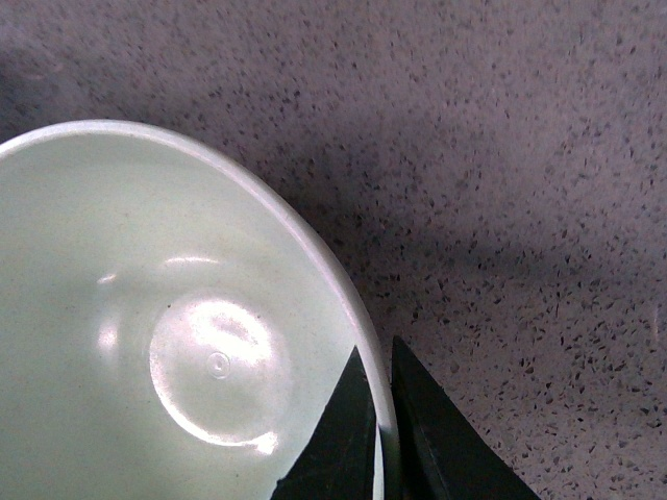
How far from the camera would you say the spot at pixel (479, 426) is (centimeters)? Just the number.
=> 14.7
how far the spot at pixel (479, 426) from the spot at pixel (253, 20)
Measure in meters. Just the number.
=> 0.186
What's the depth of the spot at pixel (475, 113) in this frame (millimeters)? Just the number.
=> 160
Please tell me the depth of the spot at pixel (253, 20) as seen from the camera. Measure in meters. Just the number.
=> 0.177
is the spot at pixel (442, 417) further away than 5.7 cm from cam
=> Yes.
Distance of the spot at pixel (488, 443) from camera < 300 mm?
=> Yes.
